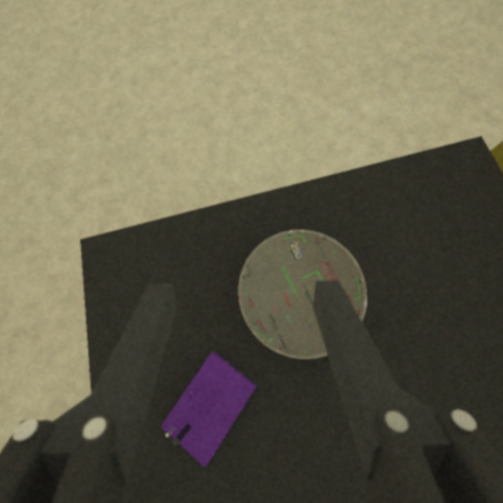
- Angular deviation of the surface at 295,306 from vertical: 90°
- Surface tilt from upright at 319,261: 59°
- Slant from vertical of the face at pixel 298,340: 53°
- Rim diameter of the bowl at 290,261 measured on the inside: 181 mm
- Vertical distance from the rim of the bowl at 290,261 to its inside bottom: 51 mm
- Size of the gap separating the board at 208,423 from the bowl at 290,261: 66 mm
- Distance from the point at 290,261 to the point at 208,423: 273 mm
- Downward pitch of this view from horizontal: 76°
